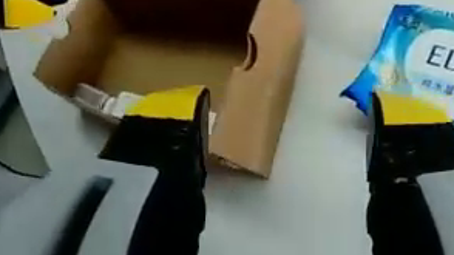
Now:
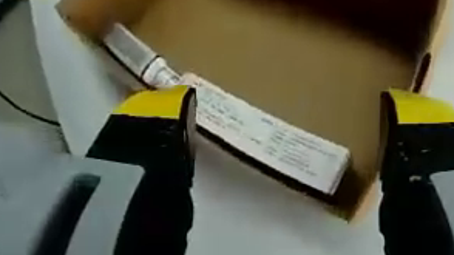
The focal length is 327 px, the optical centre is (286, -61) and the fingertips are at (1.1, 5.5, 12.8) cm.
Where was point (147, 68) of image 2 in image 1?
[104, 105]
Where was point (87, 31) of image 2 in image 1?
[60, 89]
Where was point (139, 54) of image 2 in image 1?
[98, 97]
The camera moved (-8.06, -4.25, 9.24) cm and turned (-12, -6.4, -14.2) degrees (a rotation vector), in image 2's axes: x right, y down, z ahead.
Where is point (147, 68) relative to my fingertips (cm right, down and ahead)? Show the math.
In image 1: (104, 105)
Lens distortion: too large to triangulate
Depth: about 24.3 cm
Right of the camera: about -11.7 cm
Down from the camera: about 10.9 cm
Offset = (right, down, depth) - fingertips = (-11.7, 10.9, 24.3) - (1.1, 5.5, 12.8) = (-12.8, 5.4, 11.5) cm
Would closing now pinch that exact spot? no
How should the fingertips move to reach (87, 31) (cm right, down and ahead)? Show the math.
In image 1: (60, 89)
Lens distortion: too large to triangulate
Depth: about 27.1 cm
Right of the camera: about -19.7 cm
Down from the camera: about 9.1 cm
Offset = (right, down, depth) - fingertips = (-19.7, 9.1, 27.1) - (1.1, 5.5, 12.8) = (-20.8, 3.6, 14.3) cm
Would closing now pinch that exact spot? no
